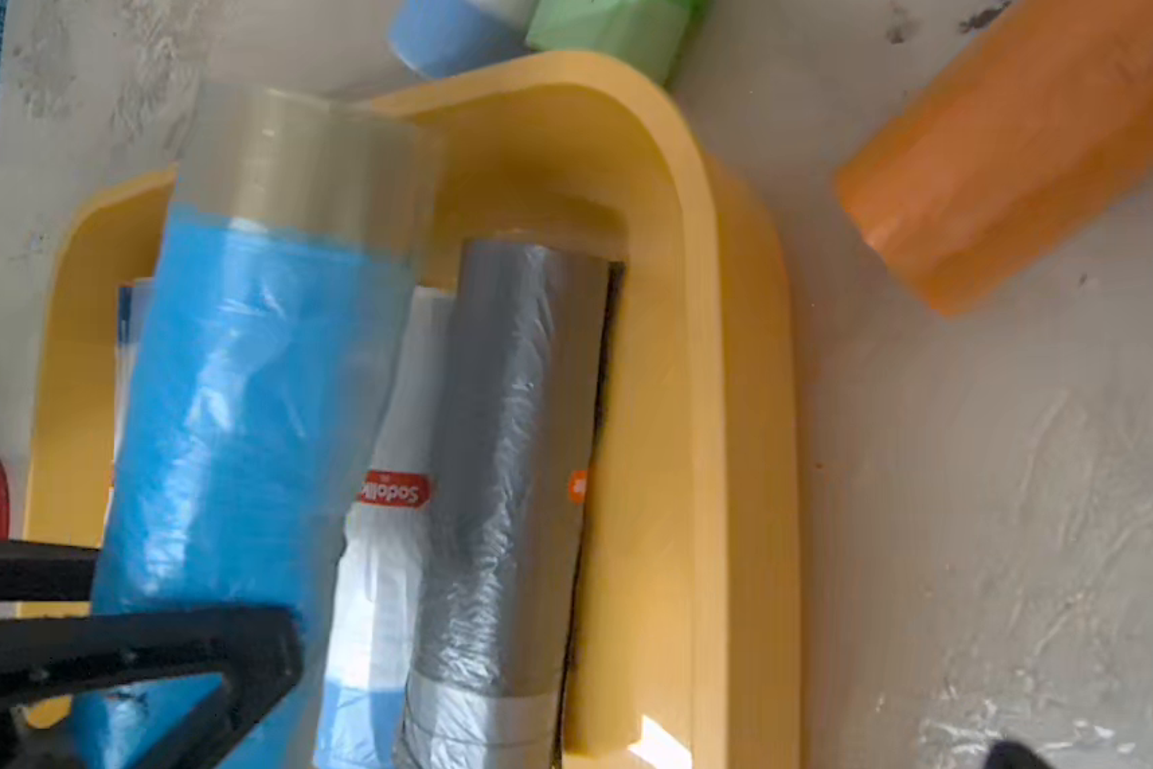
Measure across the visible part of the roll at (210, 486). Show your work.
Actual size ≈ 4.8 cm
Edges: (116, 466), (346, 515)
Apparent size = sqrt((346 - 116)^2 + (515 - 466)^2) = 235 px
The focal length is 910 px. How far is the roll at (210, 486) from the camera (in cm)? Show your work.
Depth = focal length * actual size / apparent size = 910 * 4.8 / 235 = 18.6 cm
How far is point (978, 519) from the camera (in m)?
0.214
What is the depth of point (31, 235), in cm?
64.5
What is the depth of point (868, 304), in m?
0.238
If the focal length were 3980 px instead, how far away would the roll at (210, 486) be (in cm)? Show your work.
Depth = focal length * actual size / apparent size = 3980 * 4.8 / 235 = 81.3 cm
